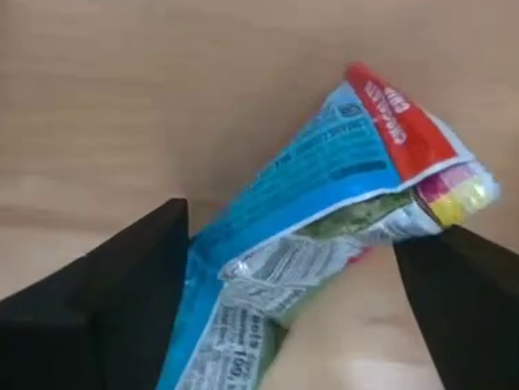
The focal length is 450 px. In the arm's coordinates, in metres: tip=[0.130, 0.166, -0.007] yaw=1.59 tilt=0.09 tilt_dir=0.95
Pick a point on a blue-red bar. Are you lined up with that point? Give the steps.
Blue-red bar: at (329, 218)
Going straight down, the gripper lands at: (295, 218)
Error right in the image ~ 0.003 m
Error up in the image ~ 0.012 m
Image right, in the arm's axes = (cos(yaw), sin(yaw)) = (cos(1.59), sin(1.59)) = (-0.019, 1.000)
Image up, in the arm's axes = (-sin(yaw), cos(yaw)) = (-1.000, -0.019)
Move = error right * image right + error up * image up = 0.003 * (-0.019, 1.000) + 0.012 * (-1.000, -0.019) = (-0.012, 0.003) m
Target = tip + move = (0.130, 0.166) + (-0.012, 0.003) = (0.118, 0.169) m
Distance to move = sqrt((-0.012)**2 + 0.003**2) = 0.012 m
Lined up (within 0.02 m)? 0.012 < 0.02, so yes
